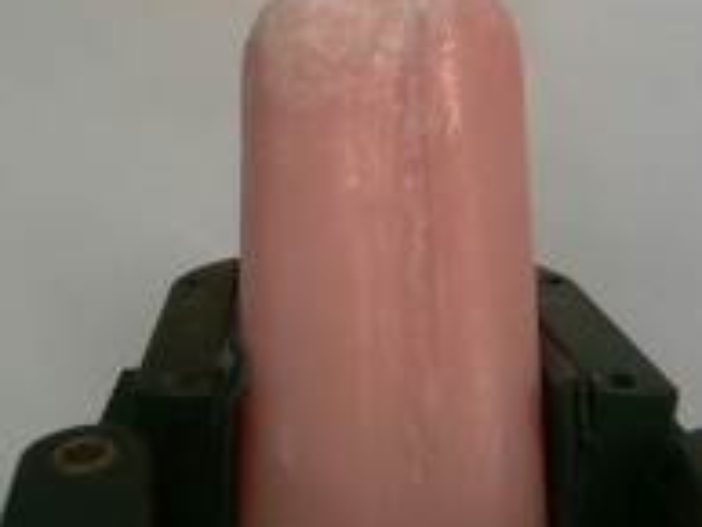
The depth at the point at 427,241 is 7.7 centimeters.
The distance separating the point at 416,350 and the point at 638,434 is roughly 2.2 centimeters.
From the lens, the point at 401,459 is about 7.4 centimeters away.
The point at 638,434 lies at roughly 7.5 centimeters from the camera.
